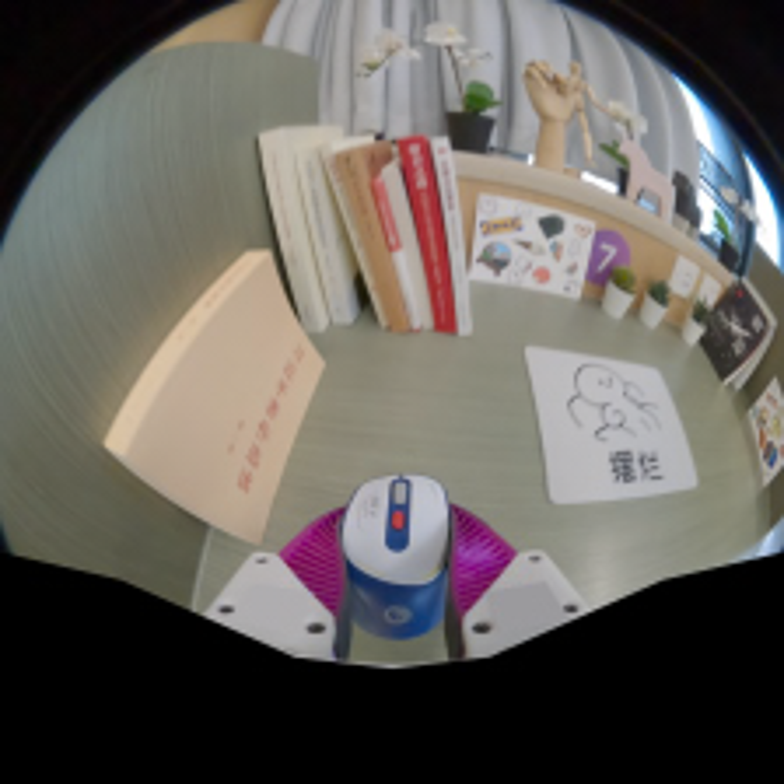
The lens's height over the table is 9.8 in.
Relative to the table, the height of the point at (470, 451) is 0.0 in.
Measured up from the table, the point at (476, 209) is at 4.7 in.
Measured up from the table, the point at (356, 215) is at 6.0 in.
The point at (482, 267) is 0.9 in above the table.
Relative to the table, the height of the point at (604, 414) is 0.0 in.
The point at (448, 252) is 4.5 in above the table.
